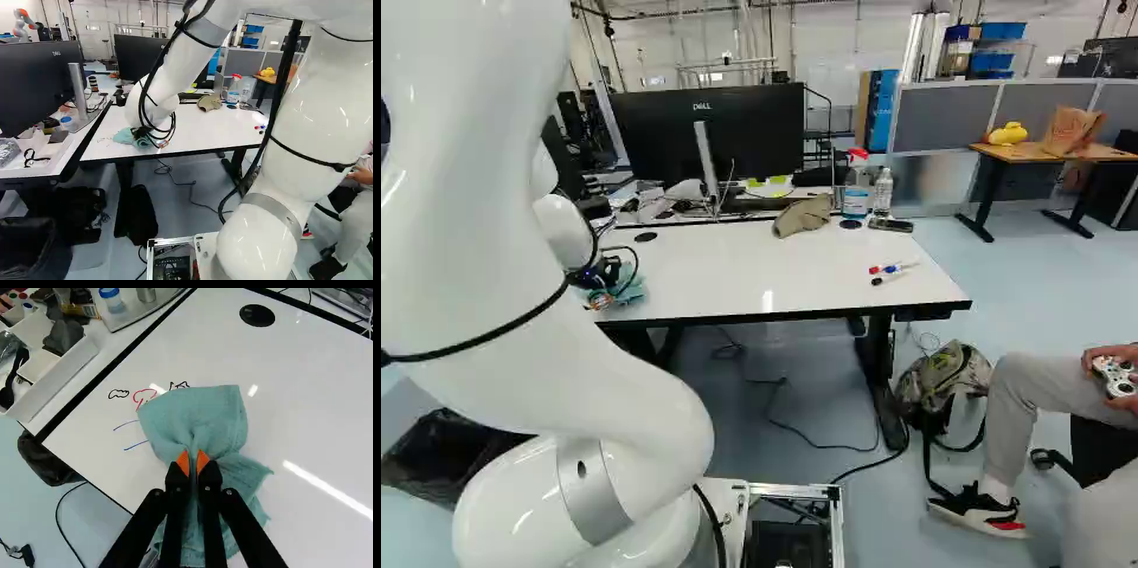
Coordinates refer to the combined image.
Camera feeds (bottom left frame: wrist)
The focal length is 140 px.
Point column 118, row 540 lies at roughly 8.7 cm from the camera.
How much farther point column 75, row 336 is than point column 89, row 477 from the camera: 10.0 cm.
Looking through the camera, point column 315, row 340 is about 31.6 cm away.
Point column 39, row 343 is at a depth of 33.5 cm.
